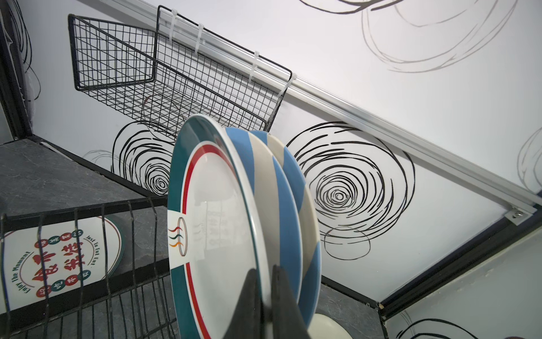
Is point (281, 277) nearer the camera than point (455, 205), or is it the reverse? Answer: point (281, 277)
Is point (341, 70) nearer the camera than point (341, 153), or is it the reverse? Answer: point (341, 70)
Is point (211, 285) nearer the camera than point (150, 303), or is it the reverse? Answer: point (211, 285)
Let me know the depth of point (339, 76). Answer: roughly 13.8 inches
So how far is point (211, 285) from point (281, 277)? Answer: roughly 5.0 inches
In the actual world, point (341, 70) is how far from point (339, 76)? Answer: roughly 0.4 inches
